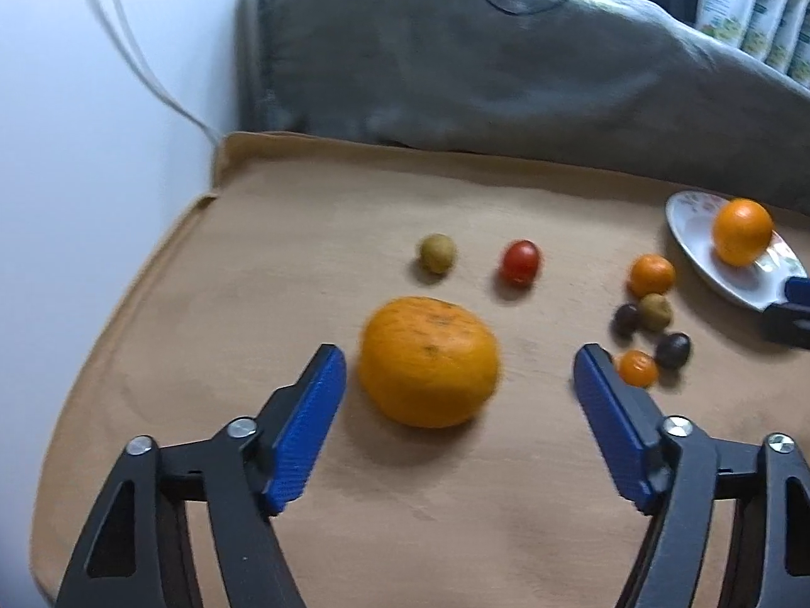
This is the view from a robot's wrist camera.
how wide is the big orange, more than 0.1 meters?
No
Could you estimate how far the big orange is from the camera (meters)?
0.164 meters
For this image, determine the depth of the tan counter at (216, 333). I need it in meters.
0.205 meters
